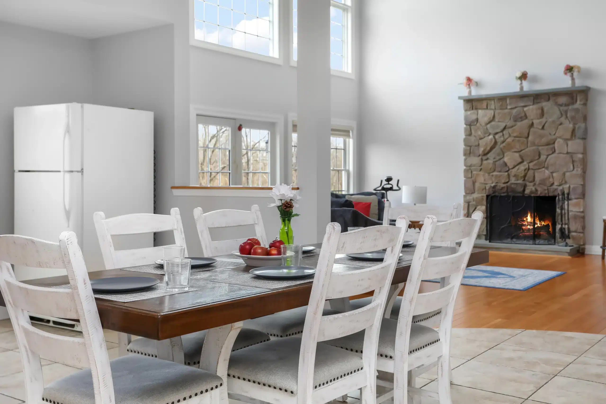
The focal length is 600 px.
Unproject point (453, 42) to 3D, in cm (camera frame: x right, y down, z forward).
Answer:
(231, -245, 920)

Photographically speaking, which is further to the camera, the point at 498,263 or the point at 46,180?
the point at 498,263

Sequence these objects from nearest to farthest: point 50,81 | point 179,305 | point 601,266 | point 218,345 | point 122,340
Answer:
point 179,305, point 218,345, point 122,340, point 50,81, point 601,266

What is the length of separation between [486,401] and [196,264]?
1.53 m

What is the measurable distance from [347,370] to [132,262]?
1106 millimetres

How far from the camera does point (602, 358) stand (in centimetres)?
347

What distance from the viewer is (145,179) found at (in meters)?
4.85

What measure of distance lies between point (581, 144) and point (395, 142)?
2886 millimetres

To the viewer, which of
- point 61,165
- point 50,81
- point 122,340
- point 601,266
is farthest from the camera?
point 601,266

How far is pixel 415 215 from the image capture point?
3.38 metres

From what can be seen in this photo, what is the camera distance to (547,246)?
27.0 ft

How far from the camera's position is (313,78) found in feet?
15.3

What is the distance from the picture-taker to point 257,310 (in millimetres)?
1703

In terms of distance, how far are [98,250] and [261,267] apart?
2.74 metres

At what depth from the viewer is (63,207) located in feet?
14.2

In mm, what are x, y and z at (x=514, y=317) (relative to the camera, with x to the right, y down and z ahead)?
(1587, 872, 4516)

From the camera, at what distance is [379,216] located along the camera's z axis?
8.77 meters

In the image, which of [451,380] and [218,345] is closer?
[218,345]

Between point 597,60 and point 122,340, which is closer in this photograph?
point 122,340

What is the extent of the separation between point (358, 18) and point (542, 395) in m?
8.33

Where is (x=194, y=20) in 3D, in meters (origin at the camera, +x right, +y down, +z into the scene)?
(-1.31, -2.19, 7.25)

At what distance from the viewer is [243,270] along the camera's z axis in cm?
221

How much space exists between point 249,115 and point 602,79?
15.4 feet
